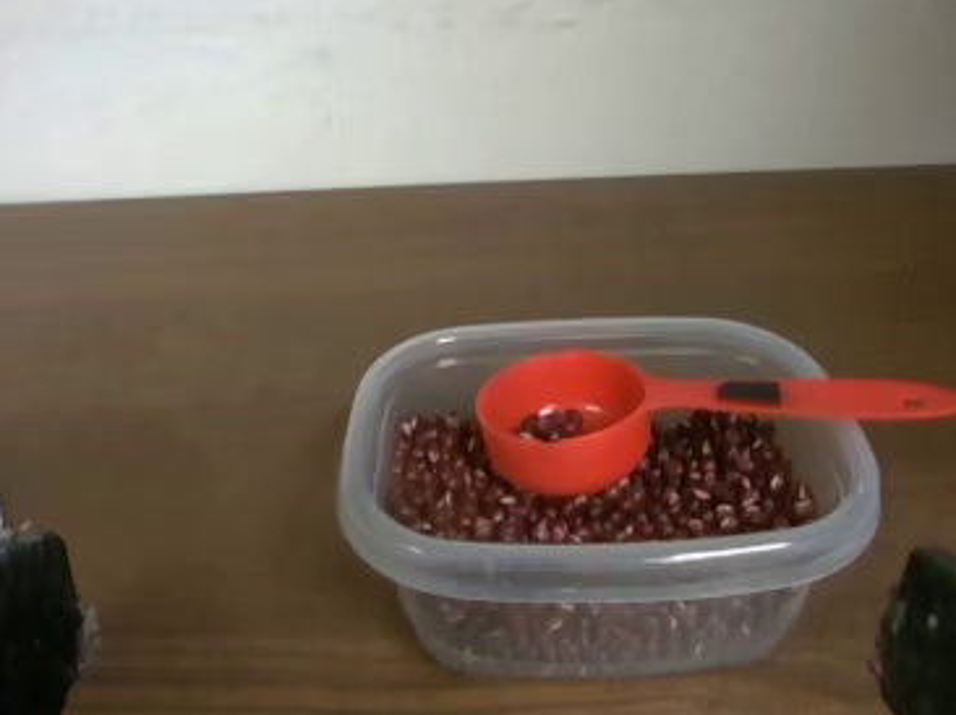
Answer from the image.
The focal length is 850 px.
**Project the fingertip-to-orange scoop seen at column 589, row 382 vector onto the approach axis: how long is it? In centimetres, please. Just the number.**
19.2

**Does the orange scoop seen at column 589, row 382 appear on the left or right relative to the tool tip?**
right

